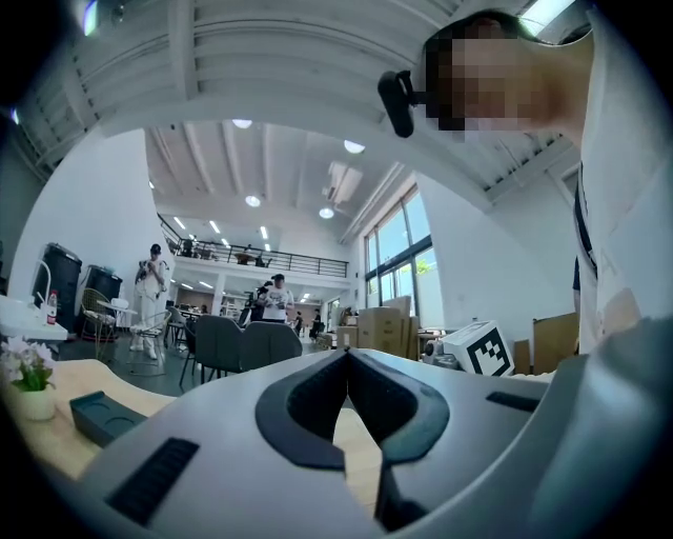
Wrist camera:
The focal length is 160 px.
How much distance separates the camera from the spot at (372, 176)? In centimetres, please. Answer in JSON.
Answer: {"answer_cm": 470.8}
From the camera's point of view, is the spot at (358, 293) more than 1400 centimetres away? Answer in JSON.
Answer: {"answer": false}
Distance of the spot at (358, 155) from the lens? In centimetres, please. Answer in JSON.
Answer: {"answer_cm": 412.3}
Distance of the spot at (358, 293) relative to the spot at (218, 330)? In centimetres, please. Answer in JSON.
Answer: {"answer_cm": 526.7}
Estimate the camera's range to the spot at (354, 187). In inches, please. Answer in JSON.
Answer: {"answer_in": 197.1}
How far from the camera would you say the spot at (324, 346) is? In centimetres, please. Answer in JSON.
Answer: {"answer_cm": 491.1}
